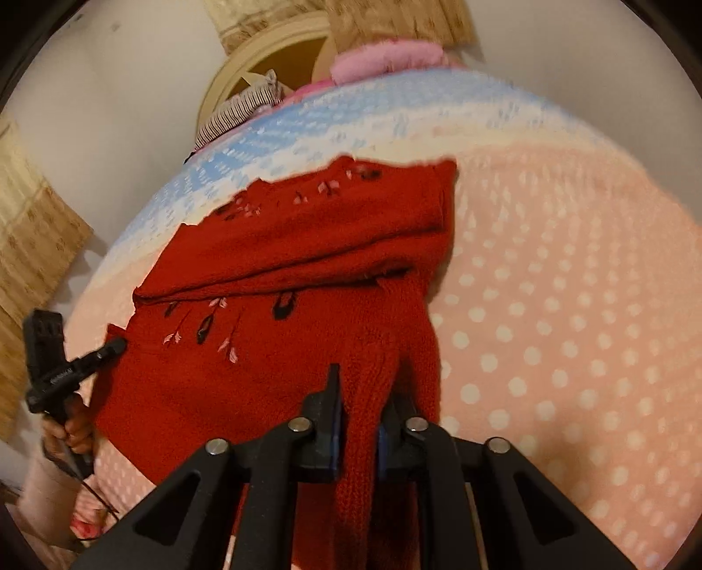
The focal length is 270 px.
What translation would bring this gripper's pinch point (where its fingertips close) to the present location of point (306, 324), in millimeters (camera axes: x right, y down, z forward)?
(-32, -22, 47)

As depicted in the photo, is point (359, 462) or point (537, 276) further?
point (537, 276)

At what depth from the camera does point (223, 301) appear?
8.80 inches

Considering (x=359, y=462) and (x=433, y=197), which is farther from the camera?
(x=433, y=197)

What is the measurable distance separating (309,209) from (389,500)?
22.7cm

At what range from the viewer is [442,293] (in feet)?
0.524

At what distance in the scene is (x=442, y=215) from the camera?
0.587 feet

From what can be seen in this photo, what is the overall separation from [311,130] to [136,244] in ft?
1.722

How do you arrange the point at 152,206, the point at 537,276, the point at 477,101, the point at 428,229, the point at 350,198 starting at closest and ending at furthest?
the point at 537,276 < the point at 428,229 < the point at 350,198 < the point at 477,101 < the point at 152,206

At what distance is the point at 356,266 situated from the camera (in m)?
0.176

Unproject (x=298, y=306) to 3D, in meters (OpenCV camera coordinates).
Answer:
(-0.039, 0.003, 0.188)

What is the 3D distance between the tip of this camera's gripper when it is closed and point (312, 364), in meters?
0.036

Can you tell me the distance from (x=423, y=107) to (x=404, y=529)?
58.2 centimetres

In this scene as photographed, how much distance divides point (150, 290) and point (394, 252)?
30.3cm

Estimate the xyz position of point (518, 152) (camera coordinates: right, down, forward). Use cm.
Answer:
(19.1, -17.3, 23.3)

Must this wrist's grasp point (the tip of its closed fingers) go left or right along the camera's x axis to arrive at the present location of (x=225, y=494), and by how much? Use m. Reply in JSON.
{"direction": "left", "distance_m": 0.034}

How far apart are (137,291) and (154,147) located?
87.71 inches

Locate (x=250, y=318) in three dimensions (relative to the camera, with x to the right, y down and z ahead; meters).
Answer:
(-0.079, 0.013, 0.198)

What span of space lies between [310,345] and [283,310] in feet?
0.137

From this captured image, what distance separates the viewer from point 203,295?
236 millimetres

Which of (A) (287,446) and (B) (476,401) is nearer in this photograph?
(A) (287,446)

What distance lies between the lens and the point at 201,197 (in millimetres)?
482

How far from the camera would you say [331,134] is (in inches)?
16.33

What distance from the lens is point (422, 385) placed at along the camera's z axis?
124 millimetres

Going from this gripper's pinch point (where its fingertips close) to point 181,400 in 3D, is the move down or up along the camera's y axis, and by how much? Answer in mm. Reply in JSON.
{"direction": "down", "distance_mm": 38}

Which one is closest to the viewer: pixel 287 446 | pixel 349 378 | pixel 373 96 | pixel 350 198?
pixel 287 446

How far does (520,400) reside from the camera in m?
0.107
